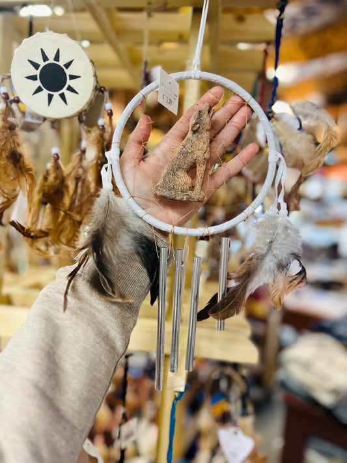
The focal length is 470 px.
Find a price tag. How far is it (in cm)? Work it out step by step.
Position in the image: (168, 92)
Opposite edges: (161, 68), (174, 113)
Apparent size = √((174 - 161)² + (113 - 68)²) = 47 px
Physical size ≈ 4.6 cm
Distance from the camera = focal length · physical size / apparent size = 470 · 4.6 / 47 = 46.0 cm
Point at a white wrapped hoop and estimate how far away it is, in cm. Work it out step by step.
Position in the image: (181, 228)
Opposite edges: (112, 167), (275, 145)
Apparent size = √((275 - 112)² + (167 - 145)²) = 164 px
Physical size ≈ 16.1 cm
Distance from the camera = focal length · physical size / apparent size = 470 · 16.1 / 164 = 46.1 cm
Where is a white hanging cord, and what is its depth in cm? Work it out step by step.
Position in the image: (276, 183)
Opposite edges: (279, 215), (280, 154)
Apparent size = √((280 - 279)² + (215 - 154)²) = 61 px
Physical size ≈ 6.3 cm
Distance from the camera = focal length · physical size / apparent size = 470 · 6.3 / 61 = 48.5 cm
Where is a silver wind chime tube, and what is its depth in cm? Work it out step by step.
Position in the image: (161, 321)
Opposite edges: (158, 390), (163, 247)
Apparent size = √((163 - 158)² + (390 - 247)²) = 143 px
Physical size ≈ 14.1 cm
Distance from the camera = focal length · physical size / apparent size = 470 · 14.1 / 143 = 46.3 cm
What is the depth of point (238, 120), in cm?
48.1
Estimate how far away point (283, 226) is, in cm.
46.1
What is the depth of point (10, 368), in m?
0.407
